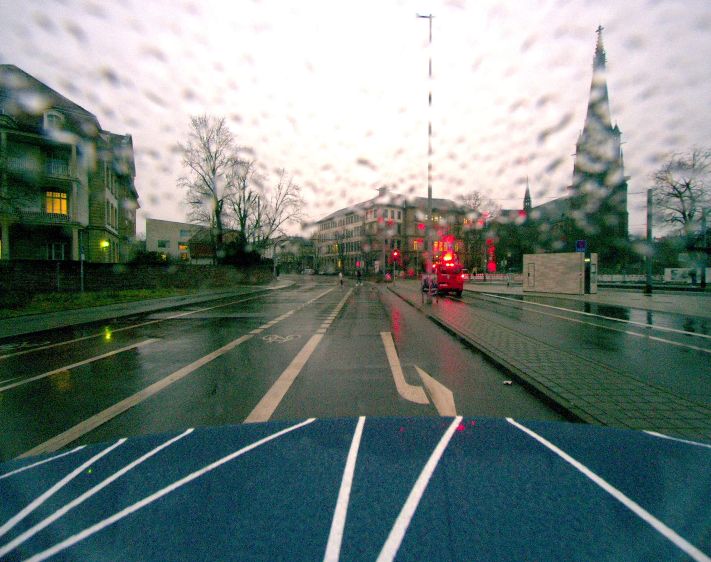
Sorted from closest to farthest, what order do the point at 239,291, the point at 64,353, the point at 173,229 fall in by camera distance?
the point at 64,353 < the point at 239,291 < the point at 173,229

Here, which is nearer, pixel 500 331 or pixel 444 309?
pixel 500 331

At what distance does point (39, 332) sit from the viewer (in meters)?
8.56

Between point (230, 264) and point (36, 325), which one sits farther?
point (230, 264)

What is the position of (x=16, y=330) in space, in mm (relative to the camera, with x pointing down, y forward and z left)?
(1435, 8702, 9851)

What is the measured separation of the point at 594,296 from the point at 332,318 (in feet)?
59.8

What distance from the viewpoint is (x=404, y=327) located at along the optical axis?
8545 mm

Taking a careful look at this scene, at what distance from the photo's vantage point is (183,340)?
25.0 ft

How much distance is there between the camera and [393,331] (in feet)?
26.1

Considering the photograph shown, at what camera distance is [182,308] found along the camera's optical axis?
46.9 feet

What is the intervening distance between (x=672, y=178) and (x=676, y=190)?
6.71ft

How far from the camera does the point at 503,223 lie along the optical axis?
215ft

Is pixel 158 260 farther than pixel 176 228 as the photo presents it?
No

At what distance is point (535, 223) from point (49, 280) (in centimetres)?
7821

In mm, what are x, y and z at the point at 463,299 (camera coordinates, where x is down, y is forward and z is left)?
(1091, 17254, -6595)

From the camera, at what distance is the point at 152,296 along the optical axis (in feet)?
59.2

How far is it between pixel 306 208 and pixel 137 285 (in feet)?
62.9

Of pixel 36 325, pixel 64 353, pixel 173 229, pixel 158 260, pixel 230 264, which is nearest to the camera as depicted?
pixel 64 353

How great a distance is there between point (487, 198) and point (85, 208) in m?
70.6

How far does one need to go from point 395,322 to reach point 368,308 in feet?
12.8

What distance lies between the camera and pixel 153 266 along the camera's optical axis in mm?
25328

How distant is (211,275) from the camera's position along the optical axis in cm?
2979

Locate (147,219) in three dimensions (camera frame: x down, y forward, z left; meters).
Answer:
(-16.09, 76.20, 54.21)
